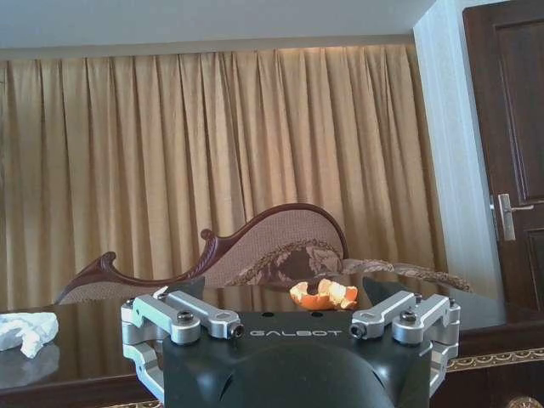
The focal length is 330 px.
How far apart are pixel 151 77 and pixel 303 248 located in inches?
69.84

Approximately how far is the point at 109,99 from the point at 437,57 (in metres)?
2.265

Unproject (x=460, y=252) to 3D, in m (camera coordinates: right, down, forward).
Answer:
(1.170, 0.285, 2.021)

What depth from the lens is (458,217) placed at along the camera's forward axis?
6.596 feet

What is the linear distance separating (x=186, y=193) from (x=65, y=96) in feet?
3.711

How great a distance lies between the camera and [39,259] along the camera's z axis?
2313mm

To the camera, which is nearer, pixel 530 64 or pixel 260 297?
pixel 260 297

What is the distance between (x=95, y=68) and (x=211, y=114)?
3.018 ft

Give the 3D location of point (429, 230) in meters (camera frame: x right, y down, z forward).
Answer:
(1.252, 0.197, 2.579)

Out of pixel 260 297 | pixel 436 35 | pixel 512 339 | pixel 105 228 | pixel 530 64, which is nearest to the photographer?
pixel 512 339

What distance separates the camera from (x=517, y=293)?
163.2 centimetres

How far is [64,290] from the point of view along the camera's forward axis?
5.928 feet

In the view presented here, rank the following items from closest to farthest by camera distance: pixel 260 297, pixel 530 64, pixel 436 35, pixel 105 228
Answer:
pixel 260 297, pixel 530 64, pixel 436 35, pixel 105 228

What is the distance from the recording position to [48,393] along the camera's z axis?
0.997 ft

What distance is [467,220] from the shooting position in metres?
1.918

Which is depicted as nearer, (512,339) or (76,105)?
(512,339)

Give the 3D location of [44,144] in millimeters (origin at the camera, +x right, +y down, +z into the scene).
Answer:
(-1612, -441, 2372)

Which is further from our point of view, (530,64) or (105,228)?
(105,228)

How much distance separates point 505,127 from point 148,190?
7.298ft

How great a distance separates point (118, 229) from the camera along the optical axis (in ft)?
7.748

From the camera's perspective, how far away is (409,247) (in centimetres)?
257.5

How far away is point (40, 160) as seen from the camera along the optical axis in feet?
7.735

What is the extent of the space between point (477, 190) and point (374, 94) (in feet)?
3.972
